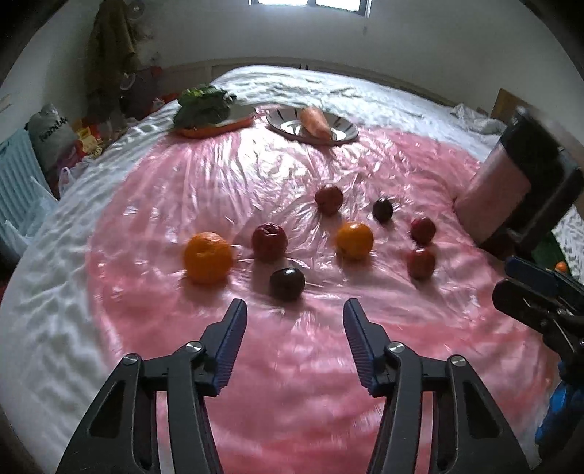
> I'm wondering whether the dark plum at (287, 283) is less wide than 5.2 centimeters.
yes
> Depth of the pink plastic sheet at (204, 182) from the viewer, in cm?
It's roughly 25.0 centimeters from the lens.
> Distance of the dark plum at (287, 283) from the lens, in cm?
Maybe 17.7 centimeters.
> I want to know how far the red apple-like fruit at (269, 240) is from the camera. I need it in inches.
7.6 inches, roughly.
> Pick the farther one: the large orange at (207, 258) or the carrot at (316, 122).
That's the carrot.
